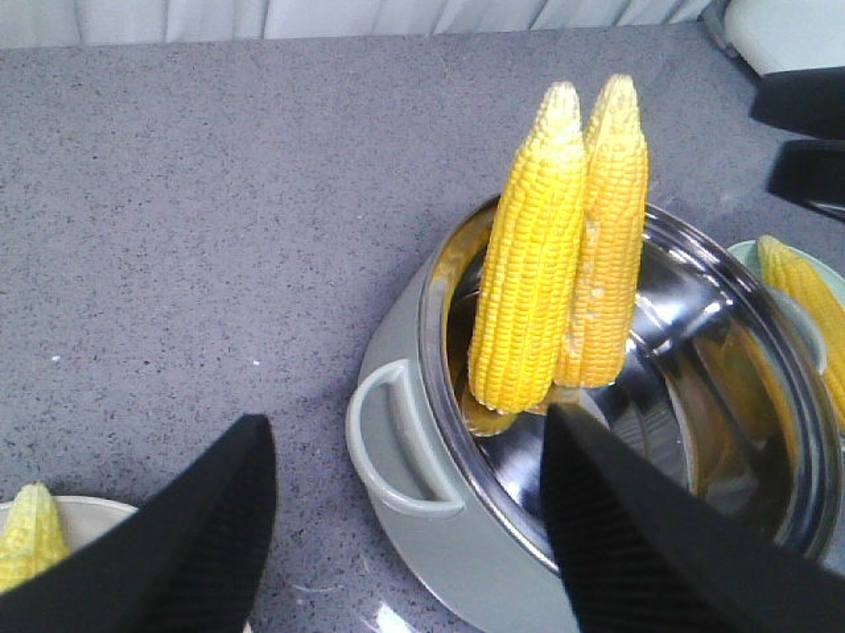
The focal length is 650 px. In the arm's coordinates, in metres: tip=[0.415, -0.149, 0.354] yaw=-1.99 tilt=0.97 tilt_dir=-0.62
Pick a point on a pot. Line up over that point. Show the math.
Pot: pixel (717, 396)
Where the gripper would land: (245, 614)
Offset right in the picture ≈ 0.261 m
Offset up in the picture ≈ 0.119 m
Picture right, in the arm's axes = (cos(yaw), sin(yaw)) = (cos(-1.99), sin(-1.99)) = (-0.407, -0.913)
Picture up, in the arm's axes = (-sin(yaw), cos(yaw)) = (0.913, -0.407)
Move = offset right * picture right + offset up * picture up = 0.261 * (-0.407, -0.913) + 0.119 * (0.913, -0.407) = (0.002, -0.287) m
Target = tip + move = (0.415, -0.149) + (0.002, -0.287) = (0.417, -0.436) m
Distance to move = sqrt(0.002^2 + (-0.287)^2) = 0.287 m
Lined up to begin with (within 0.02 m)? 0.287 >= 0.02, so no
